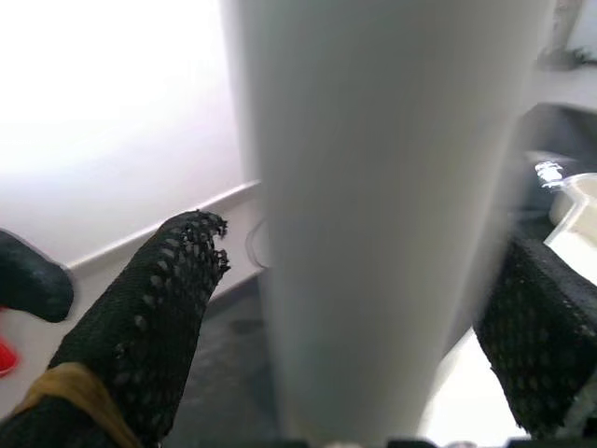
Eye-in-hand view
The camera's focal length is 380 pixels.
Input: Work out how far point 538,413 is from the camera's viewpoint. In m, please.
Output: The depth is 0.064 metres.
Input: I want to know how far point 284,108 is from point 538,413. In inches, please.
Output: 2.6 inches
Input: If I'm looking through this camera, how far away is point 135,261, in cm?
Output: It's roughly 7.3 centimetres from the lens.
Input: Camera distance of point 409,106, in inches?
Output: 2.1 inches, roughly.
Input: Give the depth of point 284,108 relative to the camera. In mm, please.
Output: It's about 60 millimetres away.
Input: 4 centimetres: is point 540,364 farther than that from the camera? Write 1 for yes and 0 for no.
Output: 1
